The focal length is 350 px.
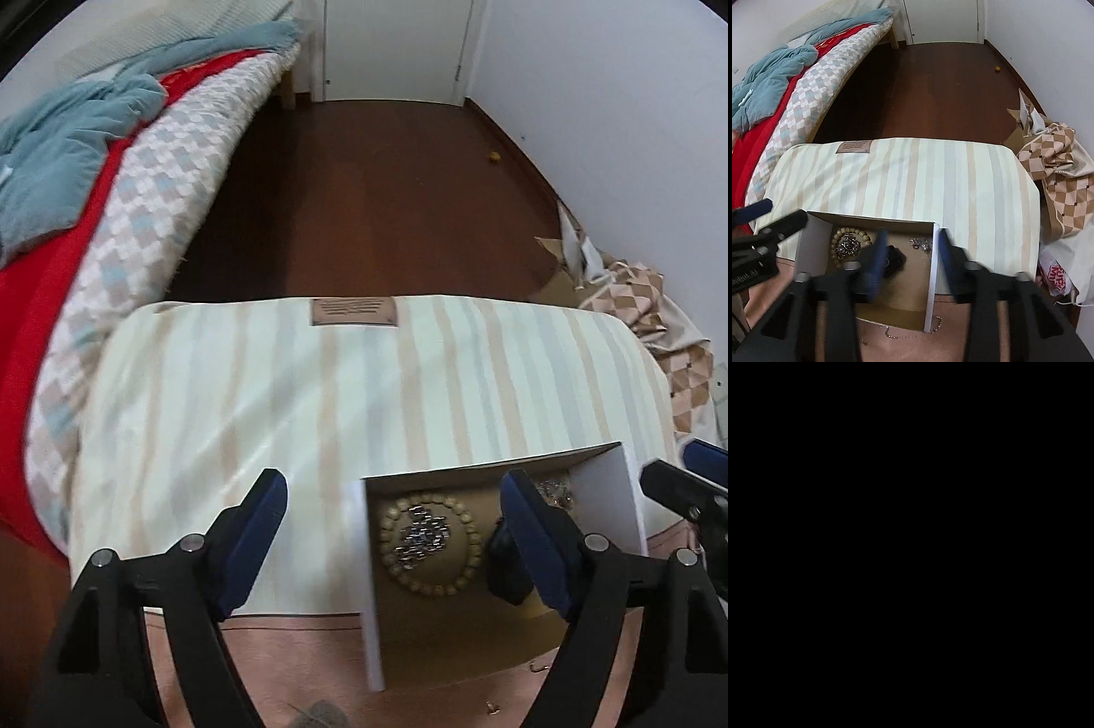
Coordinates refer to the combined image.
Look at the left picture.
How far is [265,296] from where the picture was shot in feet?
2.91

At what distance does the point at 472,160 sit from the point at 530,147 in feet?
0.92

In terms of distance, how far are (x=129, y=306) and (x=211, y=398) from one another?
0.18 m

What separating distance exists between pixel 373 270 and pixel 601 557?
93.4cm

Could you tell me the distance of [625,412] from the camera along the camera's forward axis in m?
0.26

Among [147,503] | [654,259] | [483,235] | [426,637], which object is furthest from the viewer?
[483,235]

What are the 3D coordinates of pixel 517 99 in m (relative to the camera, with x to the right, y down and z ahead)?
(0.686, -1.274, 1.142)

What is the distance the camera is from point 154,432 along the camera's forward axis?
9.44 inches

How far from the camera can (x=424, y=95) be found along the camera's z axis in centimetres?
162.0

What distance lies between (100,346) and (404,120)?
71.83 inches

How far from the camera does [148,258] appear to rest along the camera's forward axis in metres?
0.35

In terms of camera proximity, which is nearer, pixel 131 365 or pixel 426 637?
pixel 426 637

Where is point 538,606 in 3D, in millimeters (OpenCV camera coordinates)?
(127, 181, 185)

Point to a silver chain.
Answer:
[425, 538]

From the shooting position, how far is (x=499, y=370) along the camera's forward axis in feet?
0.91

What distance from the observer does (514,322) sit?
30.0 centimetres

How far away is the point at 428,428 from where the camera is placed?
0.25 meters
